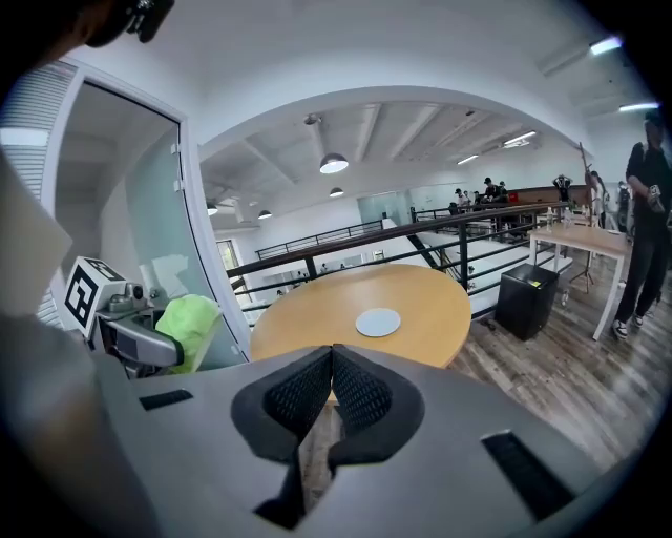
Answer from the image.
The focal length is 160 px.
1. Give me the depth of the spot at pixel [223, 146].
1.16 m
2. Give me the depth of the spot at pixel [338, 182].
6.62 m
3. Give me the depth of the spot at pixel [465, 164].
5.91 m
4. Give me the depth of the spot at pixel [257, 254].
7.51 m
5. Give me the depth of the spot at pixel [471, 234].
4.09 m
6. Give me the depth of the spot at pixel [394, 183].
6.78 m
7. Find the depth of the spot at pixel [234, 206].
3.88 m
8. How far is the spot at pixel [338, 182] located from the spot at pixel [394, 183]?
2.65 m
